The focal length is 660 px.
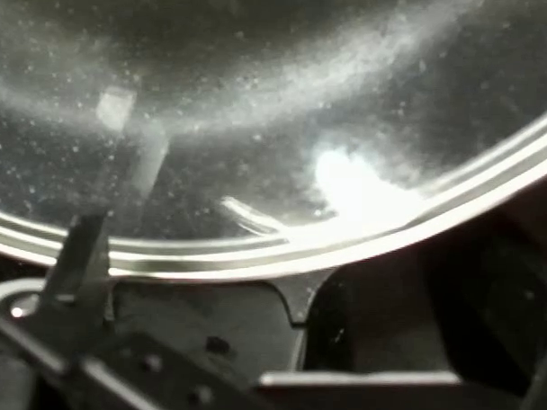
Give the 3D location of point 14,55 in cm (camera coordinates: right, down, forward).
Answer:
(-7.4, -4.3, 17.9)

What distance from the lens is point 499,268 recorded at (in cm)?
15.2

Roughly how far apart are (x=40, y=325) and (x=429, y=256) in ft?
0.50

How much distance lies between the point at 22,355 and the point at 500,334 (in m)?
0.10

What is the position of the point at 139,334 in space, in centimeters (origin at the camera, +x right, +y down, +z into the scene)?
(-2.0, 1.9, 9.6)

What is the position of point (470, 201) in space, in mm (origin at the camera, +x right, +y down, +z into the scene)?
(40, -1, 145)

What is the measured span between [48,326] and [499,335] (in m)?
0.10

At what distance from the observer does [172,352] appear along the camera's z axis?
9.3 centimetres

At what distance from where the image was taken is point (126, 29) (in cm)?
18.2

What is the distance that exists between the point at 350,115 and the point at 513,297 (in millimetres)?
56

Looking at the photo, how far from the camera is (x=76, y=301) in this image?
0.370 ft

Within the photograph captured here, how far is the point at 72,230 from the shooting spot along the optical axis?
0.451 ft

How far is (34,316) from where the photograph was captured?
107 millimetres

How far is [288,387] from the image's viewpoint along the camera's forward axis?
0.324 ft

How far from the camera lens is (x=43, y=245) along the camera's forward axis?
0.17 metres

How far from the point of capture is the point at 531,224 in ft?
0.72
